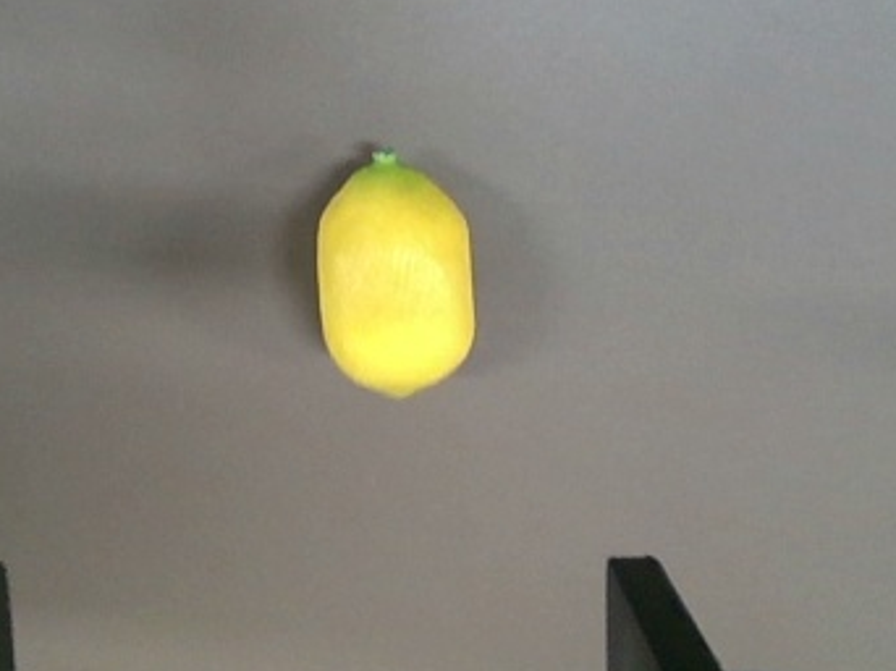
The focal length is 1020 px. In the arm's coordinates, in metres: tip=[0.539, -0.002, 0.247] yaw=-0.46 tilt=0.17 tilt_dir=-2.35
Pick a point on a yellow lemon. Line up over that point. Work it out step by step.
Yellow lemon: pixel (399, 315)
Where the gripper would land: (369, 226)
Gap right in the picture ≈ 0.010 m
Gap up in the picture ≈ -0.030 m
Picture right, in the arm's axes = (cos(yaw), sin(yaw)) = (cos(-0.46), sin(-0.46)) = (0.896, -0.444)
Picture up, in the arm's axes = (-sin(yaw), cos(yaw)) = (0.444, 0.896)
Move = gap right · picture right + gap up · picture up = 0.010 · (0.896, -0.444) + (-0.030) · (0.444, 0.896) = (-0.004, -0.031) m
Goal = tip + move = (0.539, -0.002) + (-0.004, -0.031) = (0.535, -0.033) m
Distance to move = √((-0.004)² + (-0.031)²) = 0.031 m
Lined up before the move (within 0.02 m)? 0.031 ≥ 0.02, so no
